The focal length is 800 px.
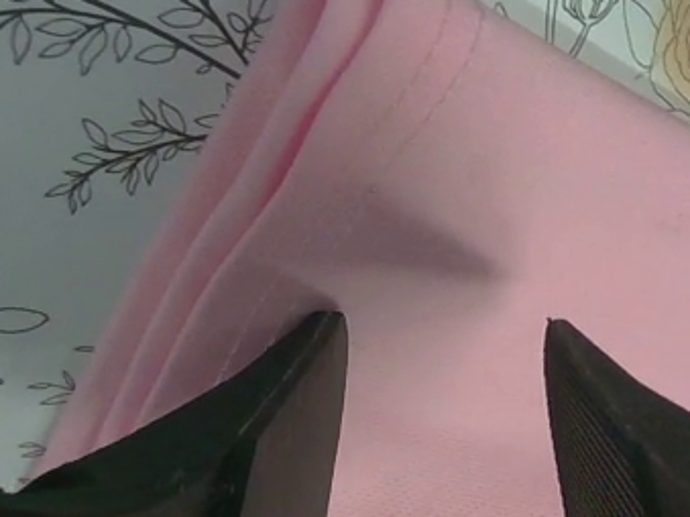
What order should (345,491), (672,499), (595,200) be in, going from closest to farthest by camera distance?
(672,499) < (595,200) < (345,491)

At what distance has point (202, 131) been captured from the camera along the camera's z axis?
0.423ft

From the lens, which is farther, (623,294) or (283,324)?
(623,294)

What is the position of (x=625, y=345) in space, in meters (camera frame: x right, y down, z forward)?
(0.066, 0.020, 0.181)

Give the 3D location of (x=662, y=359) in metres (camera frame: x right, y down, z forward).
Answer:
(0.078, 0.025, 0.188)

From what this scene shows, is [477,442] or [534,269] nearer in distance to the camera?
[534,269]

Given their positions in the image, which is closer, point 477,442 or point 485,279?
point 485,279

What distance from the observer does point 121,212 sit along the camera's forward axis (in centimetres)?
13.2

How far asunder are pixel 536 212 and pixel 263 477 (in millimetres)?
80

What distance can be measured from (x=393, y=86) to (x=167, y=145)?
3.6 centimetres

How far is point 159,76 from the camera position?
0.403 feet

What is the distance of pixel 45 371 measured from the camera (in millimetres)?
143

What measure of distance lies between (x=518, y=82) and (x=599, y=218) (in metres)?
0.04

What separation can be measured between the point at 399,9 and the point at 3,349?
0.277 ft

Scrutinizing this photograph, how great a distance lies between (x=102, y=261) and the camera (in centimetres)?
13.6

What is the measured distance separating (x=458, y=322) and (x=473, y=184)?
32 mm

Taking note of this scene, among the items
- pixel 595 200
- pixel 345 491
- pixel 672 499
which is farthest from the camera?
pixel 345 491

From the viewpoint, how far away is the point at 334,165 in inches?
5.11

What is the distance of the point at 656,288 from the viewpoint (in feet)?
0.57

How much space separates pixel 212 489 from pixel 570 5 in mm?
103

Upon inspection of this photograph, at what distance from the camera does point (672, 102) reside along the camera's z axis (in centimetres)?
15.2

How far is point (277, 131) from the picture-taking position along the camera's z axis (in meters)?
0.12

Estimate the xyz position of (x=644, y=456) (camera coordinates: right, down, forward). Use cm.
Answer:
(3.0, 2.0, 7.8)
